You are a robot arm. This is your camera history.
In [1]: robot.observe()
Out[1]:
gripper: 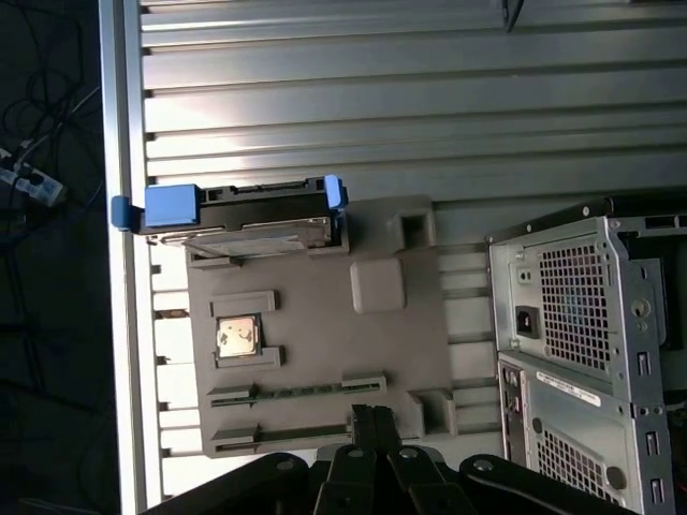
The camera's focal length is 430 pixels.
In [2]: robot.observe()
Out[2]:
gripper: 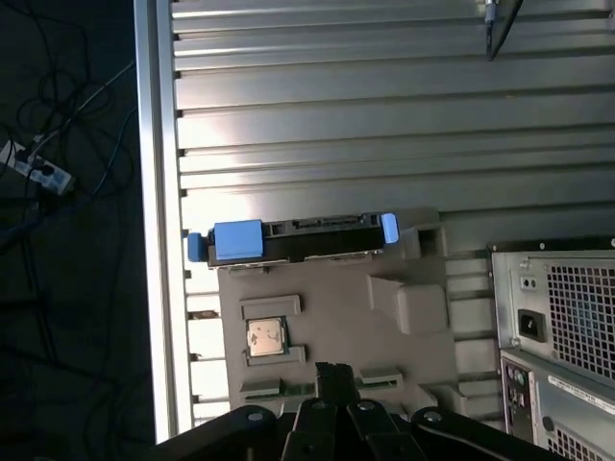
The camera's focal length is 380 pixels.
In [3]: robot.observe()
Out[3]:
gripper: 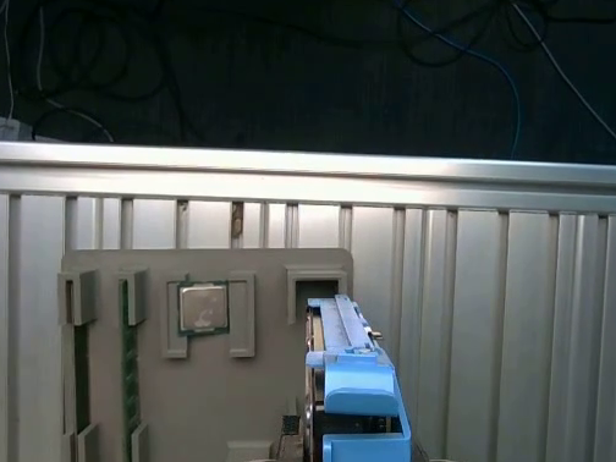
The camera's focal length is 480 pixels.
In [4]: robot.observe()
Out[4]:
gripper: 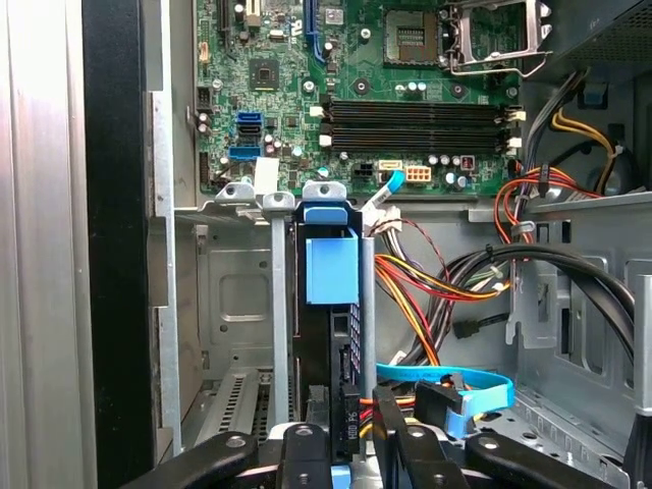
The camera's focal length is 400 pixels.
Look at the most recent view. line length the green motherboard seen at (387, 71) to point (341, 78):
3.5 centimeters
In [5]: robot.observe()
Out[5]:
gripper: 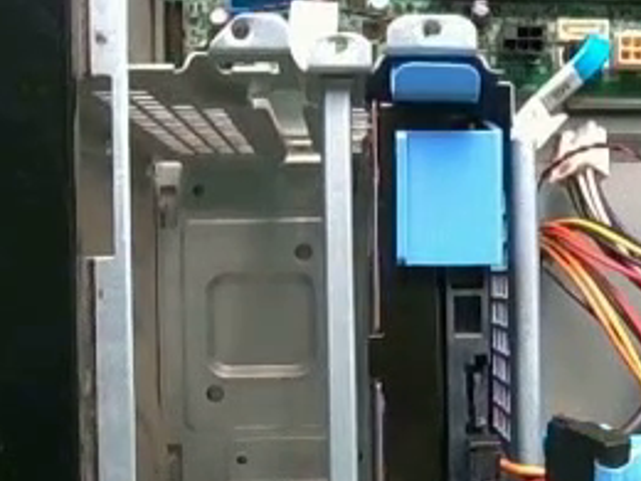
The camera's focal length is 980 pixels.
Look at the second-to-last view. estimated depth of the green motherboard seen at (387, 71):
29.9 centimeters
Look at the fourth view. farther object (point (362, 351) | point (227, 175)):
point (227, 175)
